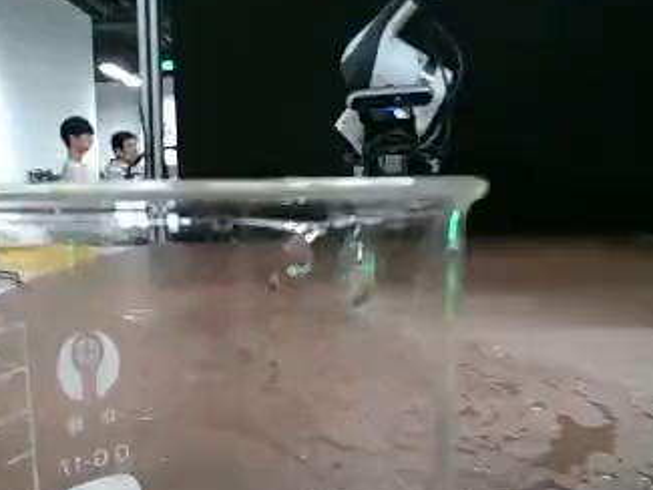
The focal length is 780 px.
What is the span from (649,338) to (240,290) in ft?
1.80

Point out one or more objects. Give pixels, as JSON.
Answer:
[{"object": "beaker", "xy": [209, 448]}]

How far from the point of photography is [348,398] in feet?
0.38

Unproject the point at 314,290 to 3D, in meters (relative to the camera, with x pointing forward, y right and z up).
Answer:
(0.111, -0.002, -0.007)

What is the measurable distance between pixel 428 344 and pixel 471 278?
0.83 metres

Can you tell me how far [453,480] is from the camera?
0.32 metres

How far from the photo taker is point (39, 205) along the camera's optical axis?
100 millimetres

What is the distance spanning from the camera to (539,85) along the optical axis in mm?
1653

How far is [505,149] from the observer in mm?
1666

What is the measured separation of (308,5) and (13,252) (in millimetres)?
1605

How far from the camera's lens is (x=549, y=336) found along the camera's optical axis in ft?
1.97

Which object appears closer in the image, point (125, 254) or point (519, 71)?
point (125, 254)

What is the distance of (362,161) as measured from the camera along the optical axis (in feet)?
3.43

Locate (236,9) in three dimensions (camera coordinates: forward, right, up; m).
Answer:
(1.636, -0.187, 0.475)

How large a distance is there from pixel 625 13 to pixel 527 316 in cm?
114.9

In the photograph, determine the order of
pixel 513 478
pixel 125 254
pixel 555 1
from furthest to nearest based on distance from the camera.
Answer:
pixel 555 1, pixel 513 478, pixel 125 254

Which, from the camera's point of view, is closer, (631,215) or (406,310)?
(406,310)

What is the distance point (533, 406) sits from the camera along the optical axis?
1.375 ft
